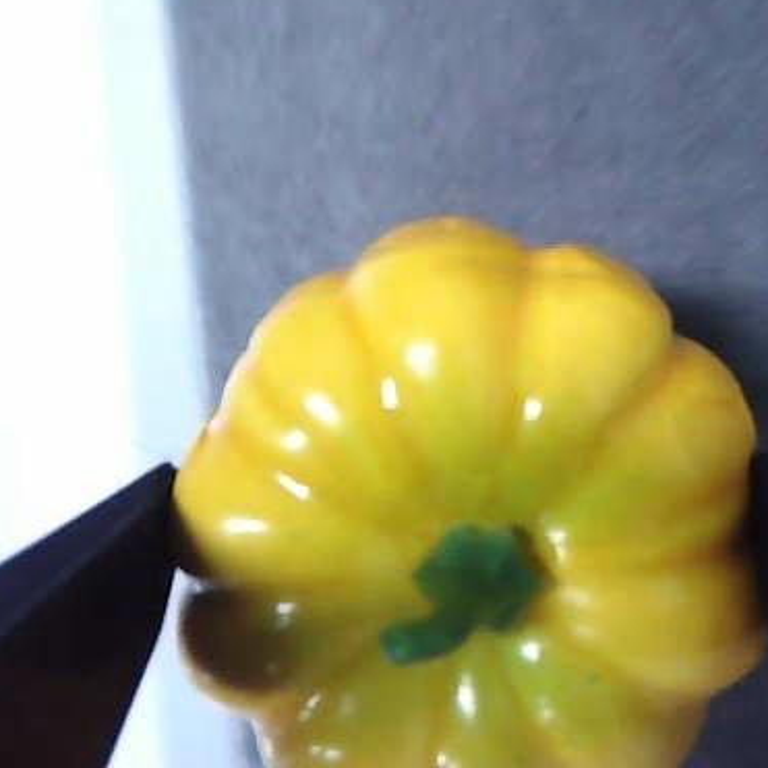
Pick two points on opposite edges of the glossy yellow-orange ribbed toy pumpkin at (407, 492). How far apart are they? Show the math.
True size ≈ 7.0 cm
Edge pixels: (174, 492), (746, 492)
Size in the image = 746 - 174 = 572 px
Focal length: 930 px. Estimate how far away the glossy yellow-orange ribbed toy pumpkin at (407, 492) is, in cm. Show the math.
Depth = focal length * true size / size in the image = 930 * 7.0 / 572 = 11.4 cm
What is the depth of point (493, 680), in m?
0.109
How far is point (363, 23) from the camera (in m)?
0.193
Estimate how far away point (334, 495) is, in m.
0.107
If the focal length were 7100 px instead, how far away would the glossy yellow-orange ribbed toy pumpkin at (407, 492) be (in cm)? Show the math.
Depth = focal length * true size / size in the image = 7100 * 7.0 / 572 = 86.9 cm
